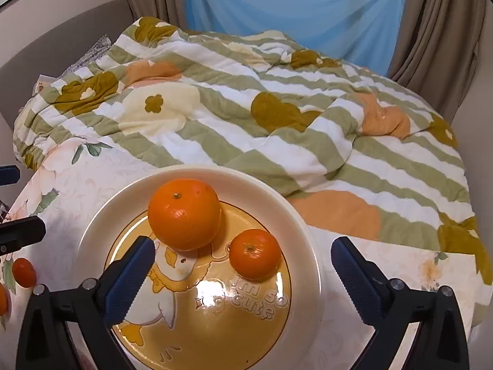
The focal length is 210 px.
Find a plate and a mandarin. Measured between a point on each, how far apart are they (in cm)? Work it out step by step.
Plate: pixel (198, 326), depth ≈ 13.0 cm
Mandarin: pixel (185, 212), depth ≈ 14.1 cm
Offset in the image plane ≈ 9.0 cm
Depth offset = 14.1 - 13.0 = 1.1 cm
Distance = √(offset in the image plane² + depth offset²) = √(9.0² + 1.1²) = 9.1 cm
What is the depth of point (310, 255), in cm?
13.6
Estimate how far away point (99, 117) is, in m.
0.62
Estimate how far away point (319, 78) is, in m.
0.69
